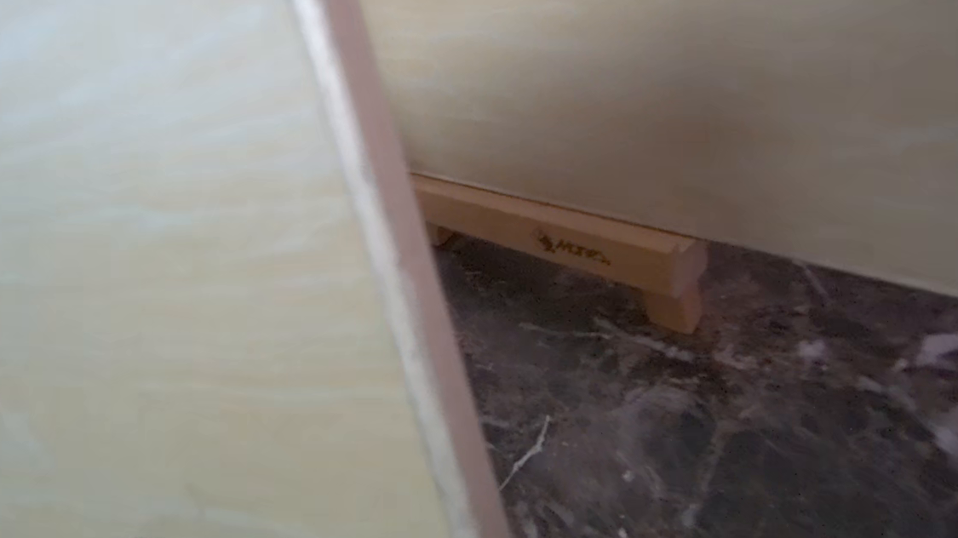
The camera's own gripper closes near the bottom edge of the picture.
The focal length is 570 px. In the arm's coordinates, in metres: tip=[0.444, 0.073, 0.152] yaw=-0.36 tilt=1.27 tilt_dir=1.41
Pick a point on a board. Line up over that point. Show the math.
Board: pixel (21, 304)
Where the gripper would land: (433, 521)
Offset right in the picture ≈ -0.039 m
Offset up in the picture ≈ 0.021 m
Picture right, in the arm's axes = (cos(yaw), sin(yaw)) = (cos(-0.36), sin(-0.36)) = (0.936, -0.352)
Picture up, in the arm's axes = (-sin(yaw), cos(yaw)) = (0.352, 0.936)
Move = offset right · picture right + offset up · picture up = -0.039 · (0.936, -0.352) + 0.021 · (0.352, 0.936) = (-0.029, 0.033) m
Goal = tip + move = (0.444, 0.073) + (-0.029, 0.033) = (0.415, 0.106) m
Distance to move = √((-0.029)² + 0.033²) = 0.044 m
Lined up before moving (within 0.02 m)? 0.044 ≥ 0.02, so no
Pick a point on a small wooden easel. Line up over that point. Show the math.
Small wooden easel: pixel (657, 261)
Where the gripper would land: (433, 521)
Offset right in the picture ≈ 0.037 m
Offset up in the picture ≈ 0.096 m
Picture right, in the arm's axes = (cos(yaw), sin(yaw)) = (cos(-0.36), sin(-0.36)) = (0.936, -0.352)
Picture up, in the arm's axes = (-sin(yaw), cos(yaw)) = (0.352, 0.936)
Move = offset right · picture right + offset up · picture up = 0.037 · (0.936, -0.352) + 0.096 · (0.352, 0.936) = (0.068, 0.077) m
Goal = tip + move = (0.444, 0.073) + (0.068, 0.077) = (0.512, 0.150) m
Distance to move = √(0.068² + 0.077²) = 0.103 m
Lined up before moving (within 0.02 m)? 0.103 ≥ 0.02, so no
